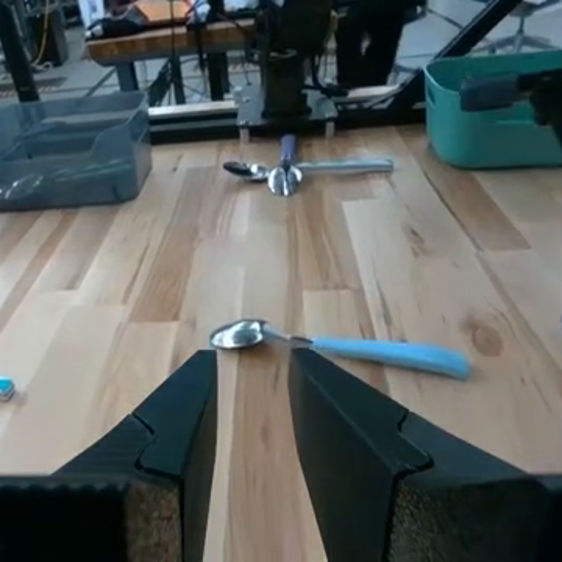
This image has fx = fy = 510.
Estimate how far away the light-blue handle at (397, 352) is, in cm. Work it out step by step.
Physical size ≈ 8.8 cm
Endpoints: (319, 337), (471, 367)
Apparent size = sqrt((471 - 319)^2 + (367 - 337)^2) = 155 px
Depth = focal length * physical size / apparent size = 510 * 8.8 / 155 = 29.0 cm
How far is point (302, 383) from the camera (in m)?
0.091
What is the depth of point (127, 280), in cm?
41.6
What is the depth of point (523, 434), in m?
0.253
